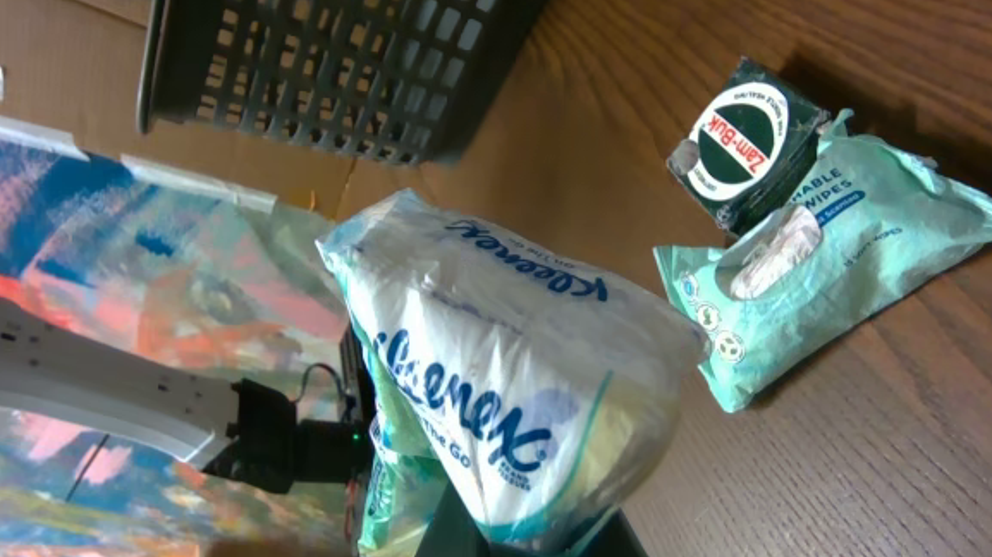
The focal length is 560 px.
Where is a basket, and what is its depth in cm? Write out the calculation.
Position in the image: (356, 74)
Endpoints: (141, 79), (502, 79)
Apparent size = 502 - 141 = 361 px
Actual size ≈ 29.6 cm
Distance from the camera = focal length × actual size / apparent size = 560 × 29.6 / 361 = 45.9 cm
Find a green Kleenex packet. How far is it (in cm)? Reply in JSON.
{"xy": [881, 224], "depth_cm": 18.5}
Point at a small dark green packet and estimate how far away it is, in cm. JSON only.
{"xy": [743, 159], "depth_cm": 25.0}
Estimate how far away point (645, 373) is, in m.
0.07
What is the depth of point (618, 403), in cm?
7.0
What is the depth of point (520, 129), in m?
0.49
